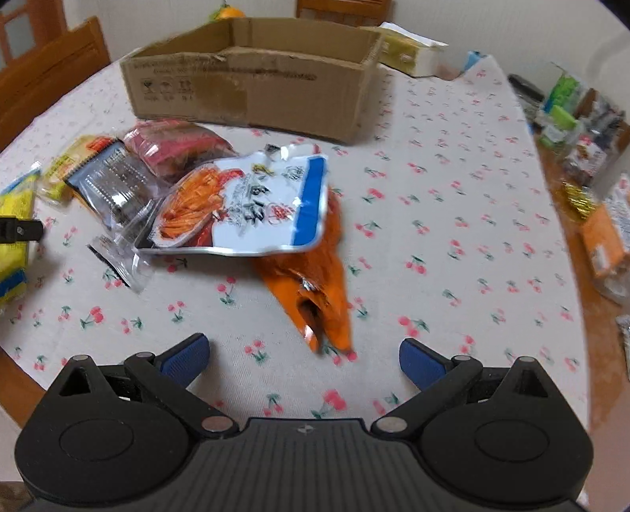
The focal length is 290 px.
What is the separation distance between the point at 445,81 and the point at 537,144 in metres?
0.196

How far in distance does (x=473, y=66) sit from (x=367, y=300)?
18.61 inches

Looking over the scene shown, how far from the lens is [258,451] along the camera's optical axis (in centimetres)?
4.6

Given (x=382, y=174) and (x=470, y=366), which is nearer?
(x=470, y=366)

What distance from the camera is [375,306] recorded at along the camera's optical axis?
170 mm

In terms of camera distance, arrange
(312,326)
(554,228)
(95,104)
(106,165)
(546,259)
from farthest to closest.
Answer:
(95,104) > (554,228) > (546,259) > (106,165) > (312,326)

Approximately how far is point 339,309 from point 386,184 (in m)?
0.125

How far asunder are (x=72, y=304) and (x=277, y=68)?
0.235 m

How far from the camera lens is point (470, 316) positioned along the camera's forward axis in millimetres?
172

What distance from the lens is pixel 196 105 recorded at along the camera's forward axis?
24.9 cm

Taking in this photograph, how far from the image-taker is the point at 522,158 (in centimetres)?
29.9

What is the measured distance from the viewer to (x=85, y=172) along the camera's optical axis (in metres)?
0.164

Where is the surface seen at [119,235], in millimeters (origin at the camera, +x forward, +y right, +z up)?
(157, -123, 14)

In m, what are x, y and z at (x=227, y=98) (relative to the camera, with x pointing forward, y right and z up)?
(0.238, -0.079, 0.147)

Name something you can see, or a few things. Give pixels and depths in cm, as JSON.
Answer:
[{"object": "crumpled orange wrapper", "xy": [315, 284], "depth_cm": 14.6}]

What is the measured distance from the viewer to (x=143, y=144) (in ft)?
0.582

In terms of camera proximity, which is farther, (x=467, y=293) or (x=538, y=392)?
(x=467, y=293)

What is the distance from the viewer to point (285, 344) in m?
0.152
